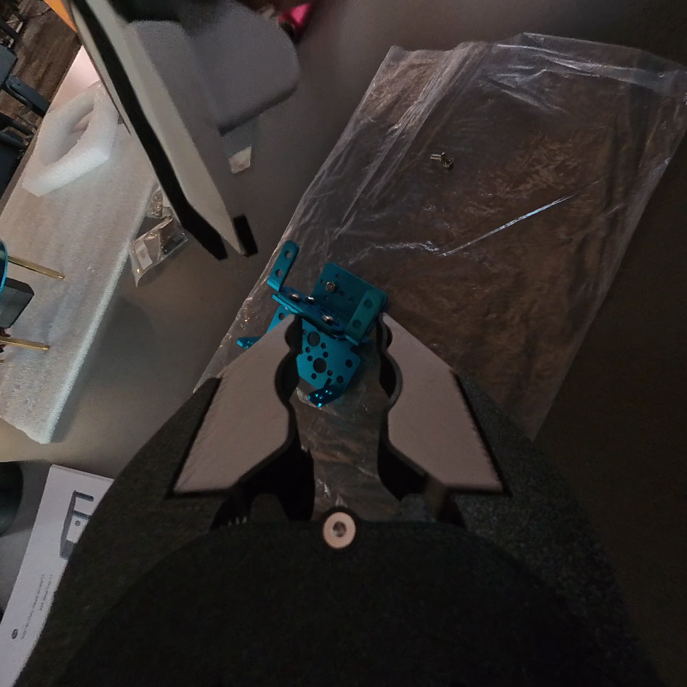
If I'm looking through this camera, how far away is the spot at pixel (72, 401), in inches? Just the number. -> 9.1
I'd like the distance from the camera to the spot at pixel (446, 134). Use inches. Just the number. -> 6.7
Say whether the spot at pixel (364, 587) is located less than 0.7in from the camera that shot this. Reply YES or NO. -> NO
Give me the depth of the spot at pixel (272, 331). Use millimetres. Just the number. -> 117
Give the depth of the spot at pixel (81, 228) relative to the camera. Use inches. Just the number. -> 11.2
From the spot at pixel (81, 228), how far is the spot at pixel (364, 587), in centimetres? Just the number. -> 38.6
